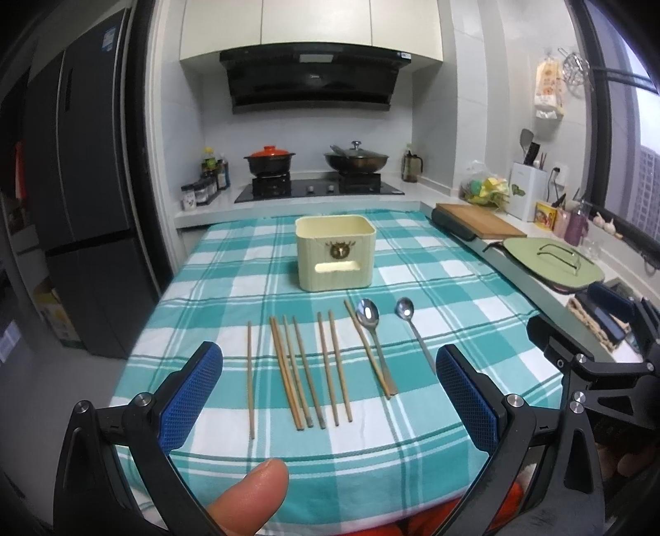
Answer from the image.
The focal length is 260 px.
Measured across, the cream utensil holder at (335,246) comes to 6.0 inches.
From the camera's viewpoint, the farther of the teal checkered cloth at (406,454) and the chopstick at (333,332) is the chopstick.
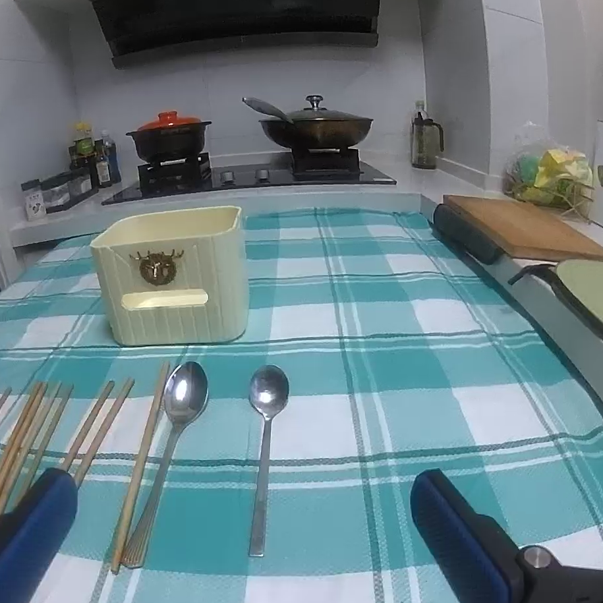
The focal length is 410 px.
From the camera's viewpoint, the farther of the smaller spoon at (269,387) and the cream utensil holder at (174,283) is the cream utensil holder.
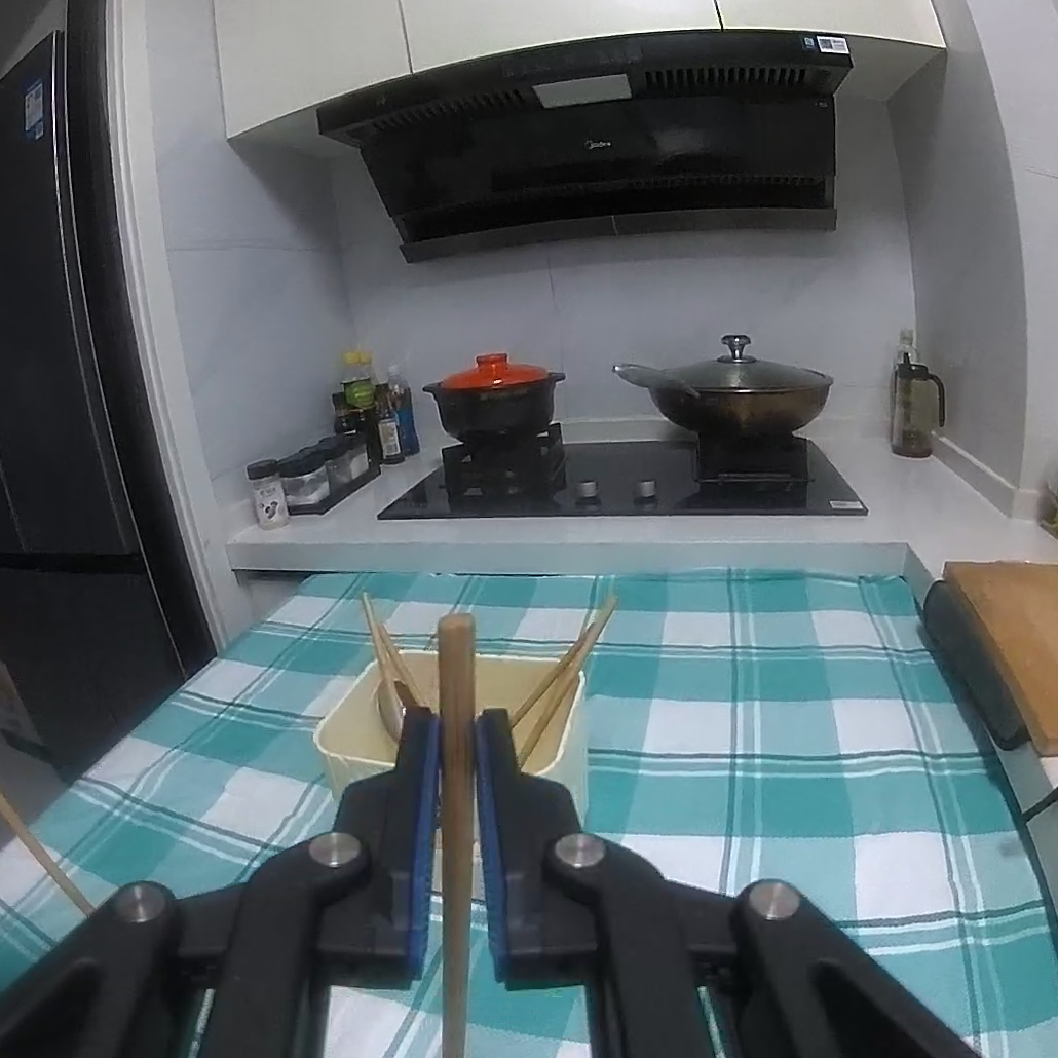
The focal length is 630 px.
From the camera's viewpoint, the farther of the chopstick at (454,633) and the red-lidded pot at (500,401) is the red-lidded pot.
